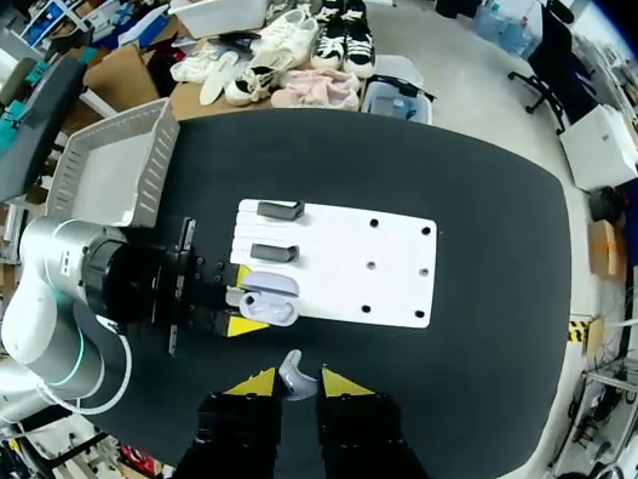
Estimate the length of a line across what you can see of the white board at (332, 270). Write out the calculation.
Real size: about 15.7 cm
Edge pixels: (327, 318), (340, 208)
Size in pixels = sqrt((340 - 327)^2 + (318 - 208)^2) = 111 px
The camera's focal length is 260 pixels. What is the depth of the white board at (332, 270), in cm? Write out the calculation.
Distance = focal length * real size / size in pixels = 260 * 15.7 / 111 = 36.8 cm
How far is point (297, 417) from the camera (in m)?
0.352
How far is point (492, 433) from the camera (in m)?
0.312
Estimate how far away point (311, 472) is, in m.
0.343
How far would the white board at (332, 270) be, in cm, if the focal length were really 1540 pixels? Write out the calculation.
Distance = focal length * real size / size in pixels = 1540 * 15.7 / 111 = 217.8 cm
